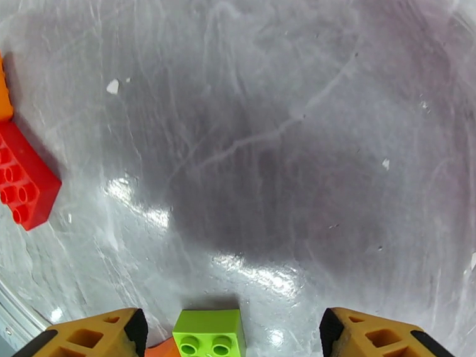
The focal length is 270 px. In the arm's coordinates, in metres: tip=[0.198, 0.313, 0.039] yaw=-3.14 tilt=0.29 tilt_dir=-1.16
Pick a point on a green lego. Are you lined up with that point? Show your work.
Green lego: at (209, 337)
Spot straight below the gripper: (242, 281)
Gap right in the image ≈ -0.014 m
Gap up in the image ≈ -0.022 m
Image right, in the arm's axes = (cos(yaw), sin(yaw)) = (cos(-3.14), sin(-3.14)) = (-1.000, -0.002)
Image up, in the arm's axes = (-sin(yaw), cos(yaw)) = (0.002, -1.000)
Move = gap right · image right + gap up · image up = -0.014 · (-1.000, -0.002) + (-0.022) · (0.002, -1.000) = (0.014, 0.022) m
Target = tip + move = (0.198, 0.313) + (0.014, 0.022) = (0.212, 0.335) m
Distance to move = √(0.014² + 0.022²) = 0.026 m
Lined up (within 0.02 m)? 0.026 ≥ 0.02, so no
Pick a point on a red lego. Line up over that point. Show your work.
Red lego: at (27, 186)
Spot straight below the gripper: (242, 281)
Gap right in the image ≈ -0.108 m
Gap up in the image ≈ 0.049 m
Image right, in the arm's axes = (cos(yaw), sin(yaw)) = (cos(-3.14), sin(-3.14)) = (-1.000, -0.002)
Image up, in the arm's axes = (-sin(yaw), cos(yaw)) = (0.002, -1.000)
Move = gap right · image right + gap up · image up = -0.108 · (-1.000, -0.002) + 0.049 · (0.002, -1.000) = (0.108, -0.049) m
Target = tip + move = (0.198, 0.313) + (0.108, -0.049) = (0.306, 0.264) m
Distance to move = √(0.108² + (-0.049)²) = 0.119 m
Lined up before the move (within 0.02 m)? 0.119 ≥ 0.02, so no
